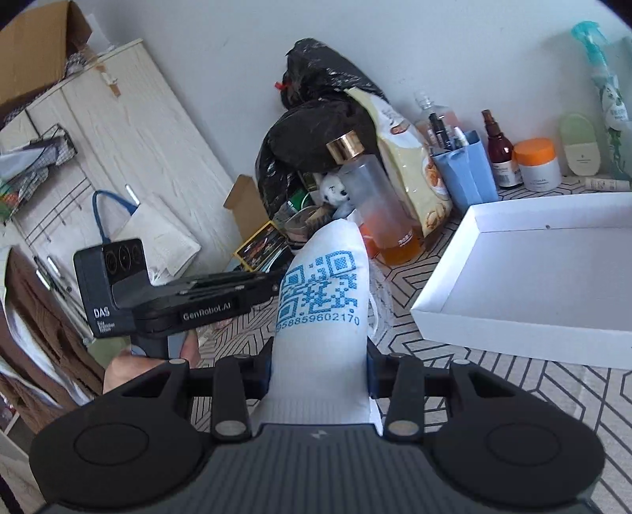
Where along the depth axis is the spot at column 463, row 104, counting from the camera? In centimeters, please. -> About 36.8 centimeters from the camera.
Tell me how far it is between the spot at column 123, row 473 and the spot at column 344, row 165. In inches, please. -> Somewhere around 14.5 inches.
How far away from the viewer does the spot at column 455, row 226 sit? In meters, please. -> The spot at column 455, row 226 sits about 0.390 meters away.
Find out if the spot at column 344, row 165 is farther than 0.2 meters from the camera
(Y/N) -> Y
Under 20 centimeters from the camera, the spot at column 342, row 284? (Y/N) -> Y
